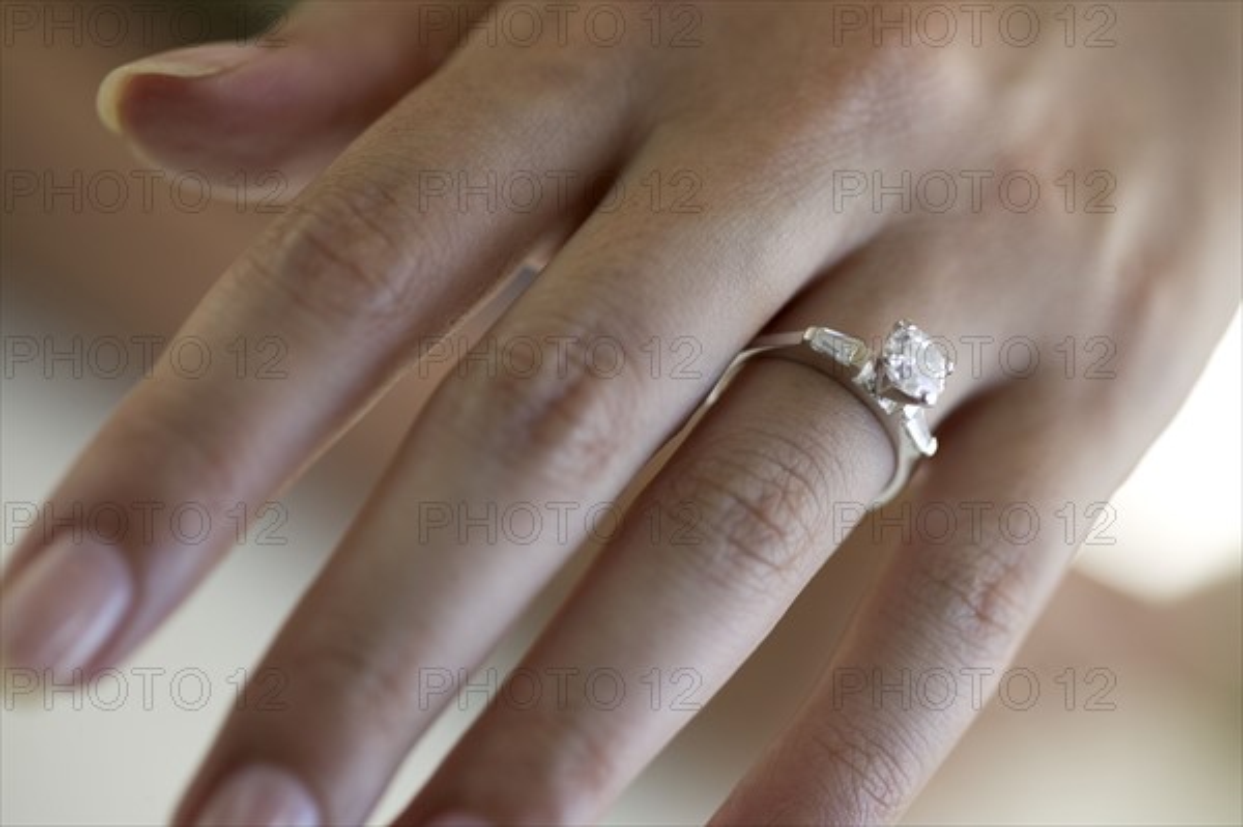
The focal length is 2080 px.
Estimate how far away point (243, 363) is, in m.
0.157
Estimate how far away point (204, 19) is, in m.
0.203
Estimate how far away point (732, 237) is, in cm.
16.9
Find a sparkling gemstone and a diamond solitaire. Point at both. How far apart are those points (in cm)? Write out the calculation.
Sparkling gemstone: pixel (914, 363), depth ≈ 17.4 cm
Diamond solitaire: pixel (871, 382), depth ≈ 17.3 cm
Difference in the image plane ≈ 0.4 cm
Depth difference = 17.4 - 17.3 = 0.1 cm
Distance = √(difference in the image plane² + depth difference²) = √(0.4² + 0.1²) = 0.4 cm
